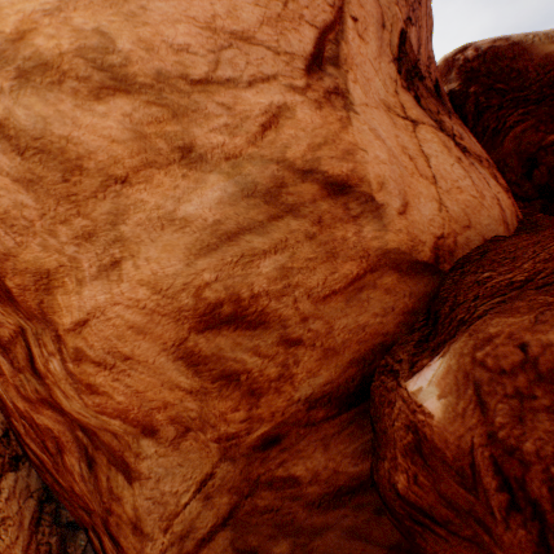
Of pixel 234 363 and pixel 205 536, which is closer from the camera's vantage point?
pixel 234 363

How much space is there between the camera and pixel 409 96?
9.71 m

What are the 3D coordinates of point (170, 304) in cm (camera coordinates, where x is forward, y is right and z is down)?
(629, -167, 42)

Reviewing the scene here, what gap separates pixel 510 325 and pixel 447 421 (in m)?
1.63

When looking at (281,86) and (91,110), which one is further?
(281,86)

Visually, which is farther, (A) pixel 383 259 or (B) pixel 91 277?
(A) pixel 383 259

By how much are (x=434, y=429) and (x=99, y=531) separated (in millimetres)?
8721

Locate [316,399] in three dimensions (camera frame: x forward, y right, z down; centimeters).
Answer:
(748, 66, 215)

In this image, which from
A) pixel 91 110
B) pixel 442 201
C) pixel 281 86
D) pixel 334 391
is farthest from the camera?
pixel 442 201

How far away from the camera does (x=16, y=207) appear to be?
6098 millimetres

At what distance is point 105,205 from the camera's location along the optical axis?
6.18m

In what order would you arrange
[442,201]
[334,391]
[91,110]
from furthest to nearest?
[442,201], [334,391], [91,110]

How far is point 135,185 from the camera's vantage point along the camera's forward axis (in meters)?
6.21

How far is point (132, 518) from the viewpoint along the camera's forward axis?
790 centimetres

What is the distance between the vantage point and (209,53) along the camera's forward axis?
6.44m

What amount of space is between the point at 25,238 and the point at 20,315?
69.3 inches

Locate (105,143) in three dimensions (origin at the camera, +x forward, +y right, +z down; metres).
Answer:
(5.84, -2.54, -1.98)

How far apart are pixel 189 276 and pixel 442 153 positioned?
619 cm

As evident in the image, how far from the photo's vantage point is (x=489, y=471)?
18.7 feet

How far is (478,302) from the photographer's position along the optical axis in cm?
675

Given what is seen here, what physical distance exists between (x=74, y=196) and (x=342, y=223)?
4328 millimetres

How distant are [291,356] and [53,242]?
4322 millimetres

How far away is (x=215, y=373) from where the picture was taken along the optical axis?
22.6 ft
